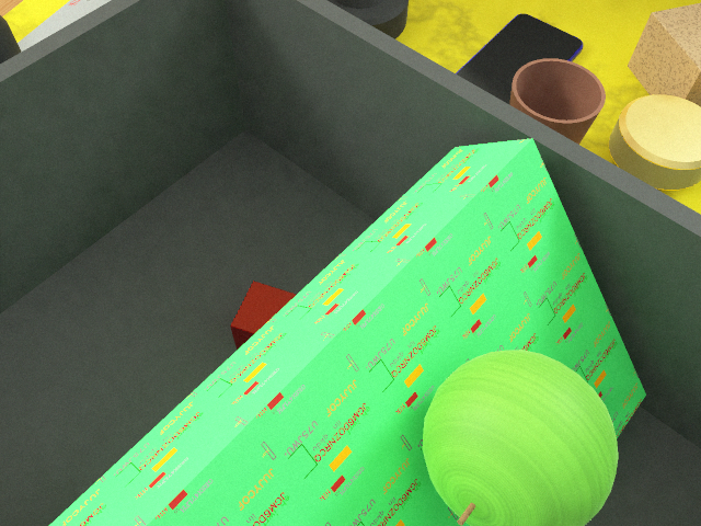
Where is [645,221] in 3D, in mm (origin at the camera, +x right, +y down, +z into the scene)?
(155, -22, 356)

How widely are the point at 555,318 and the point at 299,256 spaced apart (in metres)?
0.220

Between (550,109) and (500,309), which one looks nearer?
(500,309)

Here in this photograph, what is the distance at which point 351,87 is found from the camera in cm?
45.5

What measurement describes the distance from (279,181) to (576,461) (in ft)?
1.218

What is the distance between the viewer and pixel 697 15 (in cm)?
60.4

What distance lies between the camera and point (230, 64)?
21.04 inches

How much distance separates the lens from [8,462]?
1.435 ft

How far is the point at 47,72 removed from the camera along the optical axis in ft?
1.346

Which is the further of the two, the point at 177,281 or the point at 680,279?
the point at 177,281

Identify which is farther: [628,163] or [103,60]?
[628,163]

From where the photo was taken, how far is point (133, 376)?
47.1 centimetres

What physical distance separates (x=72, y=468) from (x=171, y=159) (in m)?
0.243

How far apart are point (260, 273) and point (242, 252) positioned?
0.079ft

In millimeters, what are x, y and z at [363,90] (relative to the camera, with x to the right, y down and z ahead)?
(8, -114, 448)

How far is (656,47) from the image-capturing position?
61.1cm

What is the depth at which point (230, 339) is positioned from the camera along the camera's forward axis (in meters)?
0.488
